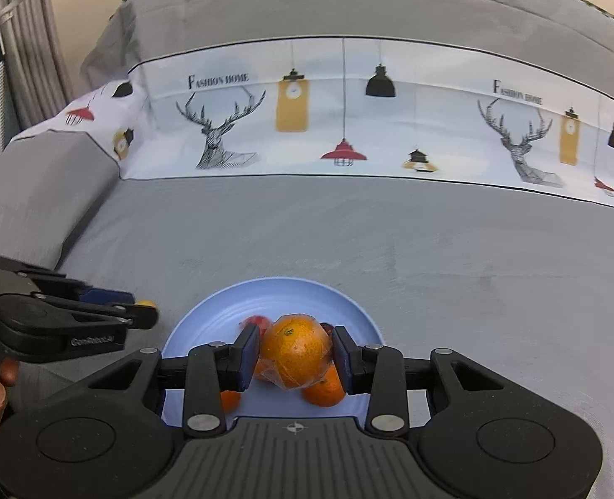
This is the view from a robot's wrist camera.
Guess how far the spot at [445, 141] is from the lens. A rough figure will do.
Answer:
21 in, roughly.
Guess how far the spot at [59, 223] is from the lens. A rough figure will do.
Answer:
15 in, roughly.
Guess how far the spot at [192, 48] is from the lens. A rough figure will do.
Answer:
20 in, roughly.
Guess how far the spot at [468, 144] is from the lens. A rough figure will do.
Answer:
21 in, roughly.
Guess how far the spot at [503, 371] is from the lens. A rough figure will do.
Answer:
9 in, roughly.
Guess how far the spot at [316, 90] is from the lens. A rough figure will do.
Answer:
21 in, roughly.
